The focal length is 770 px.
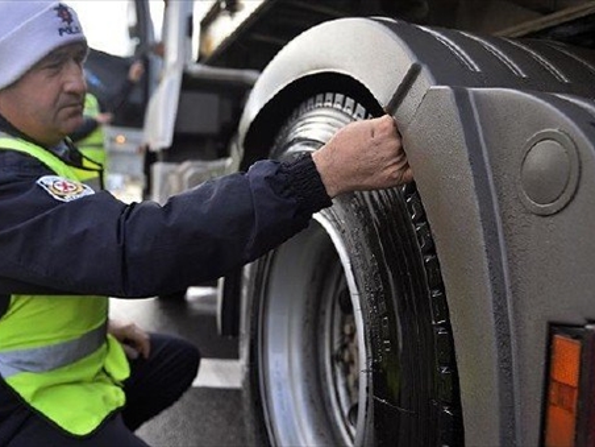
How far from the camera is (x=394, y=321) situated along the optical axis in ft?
4.61

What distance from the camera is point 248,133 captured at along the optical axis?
7.07 ft

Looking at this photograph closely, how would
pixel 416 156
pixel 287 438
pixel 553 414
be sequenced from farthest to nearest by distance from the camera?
pixel 287 438, pixel 416 156, pixel 553 414

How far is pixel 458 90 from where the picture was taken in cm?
118

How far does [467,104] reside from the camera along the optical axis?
116 centimetres

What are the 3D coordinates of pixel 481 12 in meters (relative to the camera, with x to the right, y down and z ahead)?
(0.48, -0.55, 2.05)

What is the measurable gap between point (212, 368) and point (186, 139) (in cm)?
148

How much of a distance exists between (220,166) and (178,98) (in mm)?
1115

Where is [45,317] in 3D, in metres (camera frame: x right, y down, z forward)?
(-0.58, 0.21, 1.75)

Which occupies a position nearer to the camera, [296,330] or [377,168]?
[377,168]

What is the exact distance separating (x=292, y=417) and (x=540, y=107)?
1.30 m

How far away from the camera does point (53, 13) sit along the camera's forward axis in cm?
178

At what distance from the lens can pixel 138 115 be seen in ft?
21.3

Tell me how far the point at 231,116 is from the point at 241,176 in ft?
10.2

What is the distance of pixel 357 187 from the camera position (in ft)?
4.51

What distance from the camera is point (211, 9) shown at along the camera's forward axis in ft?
10.4

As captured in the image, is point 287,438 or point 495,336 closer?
point 495,336

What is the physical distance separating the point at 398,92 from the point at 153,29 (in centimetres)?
498

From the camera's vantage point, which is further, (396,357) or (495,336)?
(396,357)

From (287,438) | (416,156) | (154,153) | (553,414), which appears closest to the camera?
(553,414)

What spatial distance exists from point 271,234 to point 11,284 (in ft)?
1.98

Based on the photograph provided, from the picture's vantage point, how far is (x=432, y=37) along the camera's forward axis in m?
1.43

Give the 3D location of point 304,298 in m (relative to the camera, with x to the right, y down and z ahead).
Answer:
(0.02, 0.21, 2.16)
